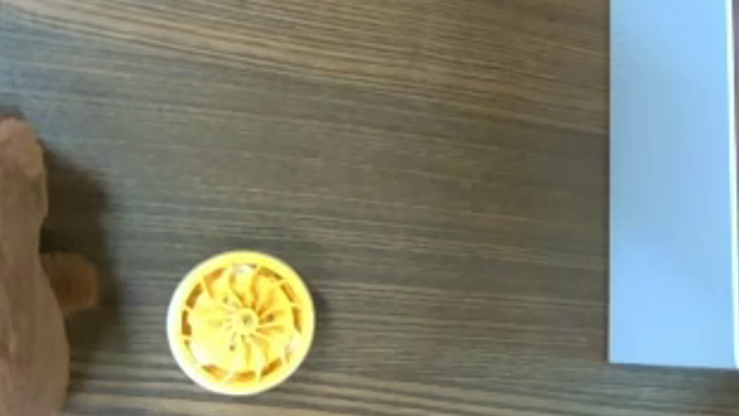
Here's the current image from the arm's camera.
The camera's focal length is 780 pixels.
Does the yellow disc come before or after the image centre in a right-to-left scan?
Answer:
after
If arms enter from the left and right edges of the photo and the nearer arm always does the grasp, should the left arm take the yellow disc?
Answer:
yes
